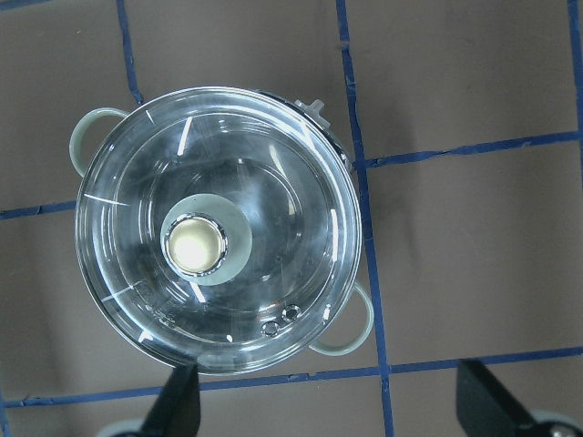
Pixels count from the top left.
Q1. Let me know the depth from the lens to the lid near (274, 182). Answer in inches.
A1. 14.4

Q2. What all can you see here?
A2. A clear lid with a knob, pale loop handles, dark gripper fingers, a brown surface with blue lines

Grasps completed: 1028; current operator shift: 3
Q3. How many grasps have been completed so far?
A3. So far, 1028 grasps have been completed.

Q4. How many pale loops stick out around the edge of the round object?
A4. There are two pale loops sticking out.

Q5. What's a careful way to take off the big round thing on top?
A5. Lift it gently by the knob in the middle and avoid knocking its rim, since it looks like glass.

